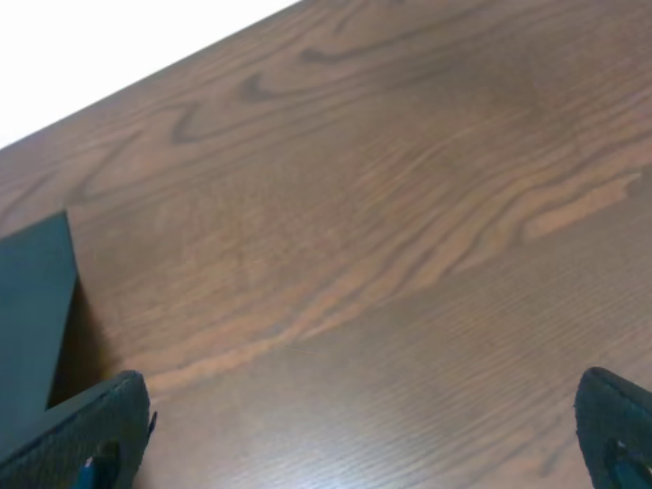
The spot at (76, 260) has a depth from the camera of 491 mm.
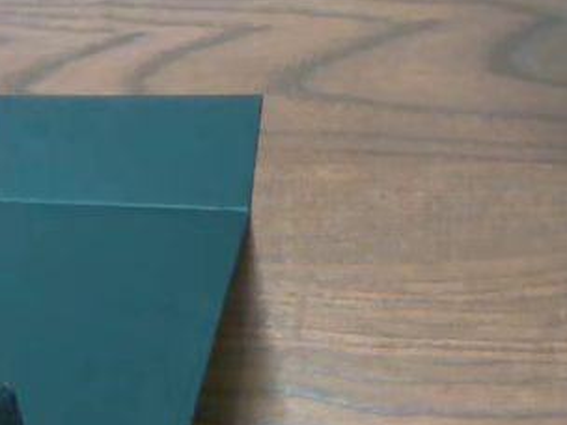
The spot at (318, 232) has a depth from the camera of 364 mm.
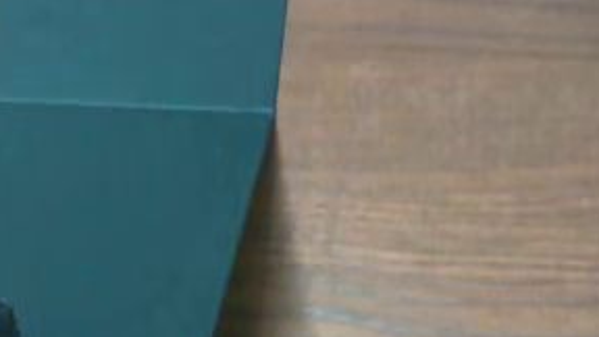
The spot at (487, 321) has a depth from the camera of 333 mm.
